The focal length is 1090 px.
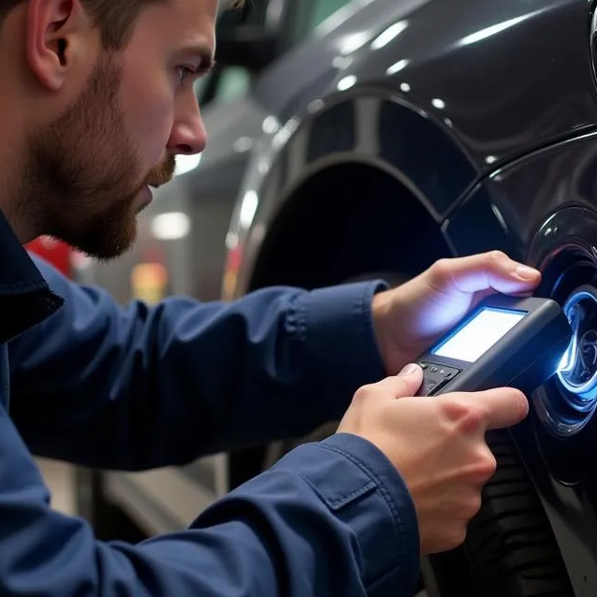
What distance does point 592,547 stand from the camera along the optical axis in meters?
0.74

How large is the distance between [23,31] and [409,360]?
50 centimetres

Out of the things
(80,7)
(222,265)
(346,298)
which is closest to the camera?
(80,7)

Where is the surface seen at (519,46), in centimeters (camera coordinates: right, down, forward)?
(18, -20, 85)

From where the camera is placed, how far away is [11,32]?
917 mm

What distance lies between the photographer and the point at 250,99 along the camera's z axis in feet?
6.20

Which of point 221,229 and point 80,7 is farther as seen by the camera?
point 221,229

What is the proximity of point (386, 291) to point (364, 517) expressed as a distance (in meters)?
0.44

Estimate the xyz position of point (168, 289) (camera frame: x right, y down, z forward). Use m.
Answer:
(-0.28, -0.02, 2.35)

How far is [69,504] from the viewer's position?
3.84 meters

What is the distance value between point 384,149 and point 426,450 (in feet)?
1.23

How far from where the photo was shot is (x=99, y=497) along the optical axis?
10.1ft

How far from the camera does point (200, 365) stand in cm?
124

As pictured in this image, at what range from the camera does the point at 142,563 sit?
28.4 inches

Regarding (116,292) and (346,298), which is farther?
(116,292)

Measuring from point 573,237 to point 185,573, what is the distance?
0.36m

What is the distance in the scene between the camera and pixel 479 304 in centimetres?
92

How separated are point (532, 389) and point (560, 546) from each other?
12 centimetres

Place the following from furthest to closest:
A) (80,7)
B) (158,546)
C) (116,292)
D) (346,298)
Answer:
(116,292) > (346,298) > (80,7) > (158,546)

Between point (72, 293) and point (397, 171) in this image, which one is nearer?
point (397, 171)

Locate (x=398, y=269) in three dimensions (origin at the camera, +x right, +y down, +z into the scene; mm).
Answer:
(122, -36, 1319)

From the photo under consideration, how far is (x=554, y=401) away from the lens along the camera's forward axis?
0.82m

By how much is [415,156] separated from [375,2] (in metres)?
0.46
